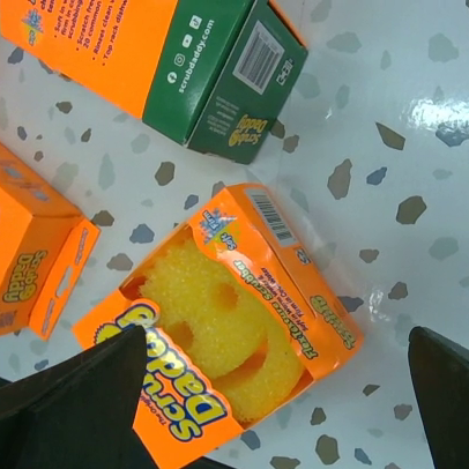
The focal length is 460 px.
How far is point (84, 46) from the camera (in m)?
0.192
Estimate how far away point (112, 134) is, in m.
0.281
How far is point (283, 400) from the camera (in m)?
0.226
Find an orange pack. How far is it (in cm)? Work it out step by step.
Location: (244, 322)
Opposite edges: (159, 247), (268, 413)
Apparent size = sqrt((268 - 159)^2 + (413 - 247)^2) = 199 px
Physical size ≈ 10.2 cm
Depth = focal length * physical size / apparent size = 460 * 10.2 / 199 = 23.6 cm
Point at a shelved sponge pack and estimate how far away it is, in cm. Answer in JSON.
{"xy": [206, 69], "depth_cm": 17.6}
